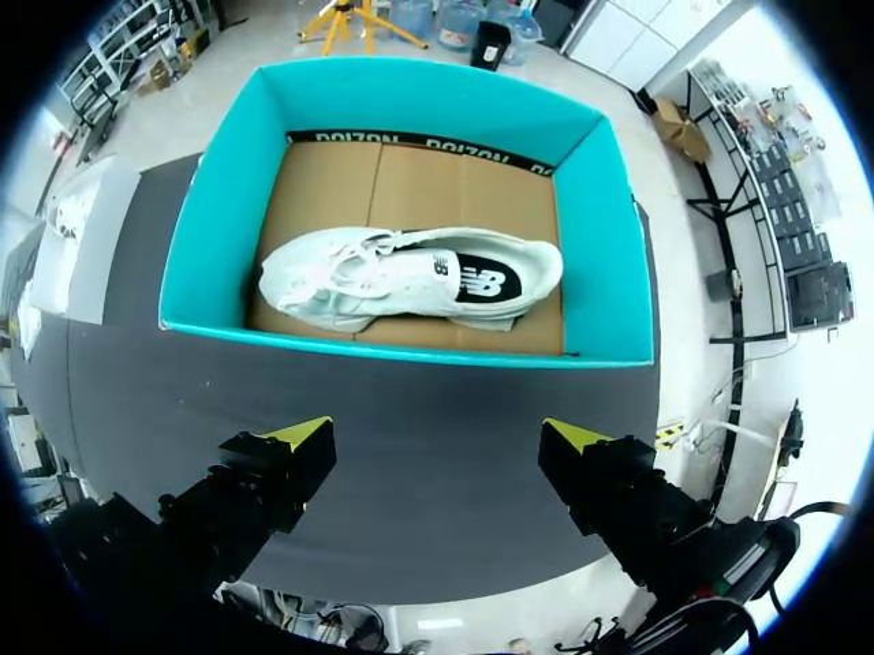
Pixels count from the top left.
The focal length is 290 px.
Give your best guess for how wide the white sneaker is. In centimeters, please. about 7.2 centimeters
